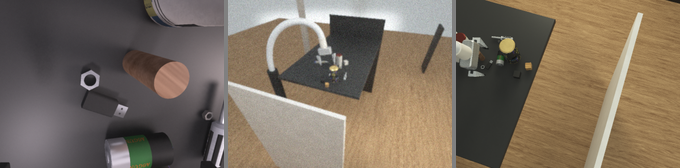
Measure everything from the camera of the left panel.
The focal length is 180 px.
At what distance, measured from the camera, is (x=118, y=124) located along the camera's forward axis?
0.610ft

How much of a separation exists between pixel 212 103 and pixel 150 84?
13.1cm

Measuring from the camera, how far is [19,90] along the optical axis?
0.153 m

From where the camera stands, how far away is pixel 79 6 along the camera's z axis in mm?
146

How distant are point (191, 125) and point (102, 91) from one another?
0.374 ft

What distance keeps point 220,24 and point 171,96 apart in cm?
4.8

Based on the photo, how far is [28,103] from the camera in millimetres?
158

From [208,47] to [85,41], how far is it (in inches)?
4.85

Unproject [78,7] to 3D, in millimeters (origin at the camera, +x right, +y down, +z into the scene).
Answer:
(-27, -62, 146)

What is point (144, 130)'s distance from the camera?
0.642 ft

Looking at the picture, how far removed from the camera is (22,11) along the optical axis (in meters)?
0.137

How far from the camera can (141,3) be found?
15.7 centimetres

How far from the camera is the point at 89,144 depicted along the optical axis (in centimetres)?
18.4

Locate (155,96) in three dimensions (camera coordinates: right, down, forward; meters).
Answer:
(0.045, 0.013, 0.187)

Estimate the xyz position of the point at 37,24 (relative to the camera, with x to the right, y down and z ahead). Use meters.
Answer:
(-0.059, -0.047, 0.142)

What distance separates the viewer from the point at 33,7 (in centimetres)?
13.8

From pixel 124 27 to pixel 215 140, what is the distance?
0.160 metres

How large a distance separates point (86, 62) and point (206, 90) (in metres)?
0.134
